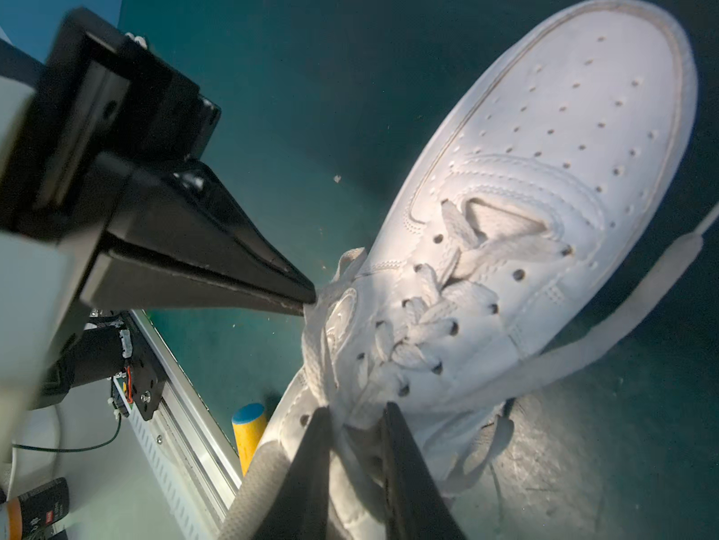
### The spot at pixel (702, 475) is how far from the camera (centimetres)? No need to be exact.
13 cm

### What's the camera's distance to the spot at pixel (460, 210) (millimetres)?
108 mm

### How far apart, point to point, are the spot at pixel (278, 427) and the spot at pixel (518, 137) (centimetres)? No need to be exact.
14 cm

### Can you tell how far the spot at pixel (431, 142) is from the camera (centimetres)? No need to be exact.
13 cm

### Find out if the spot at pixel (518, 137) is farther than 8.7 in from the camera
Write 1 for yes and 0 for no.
0

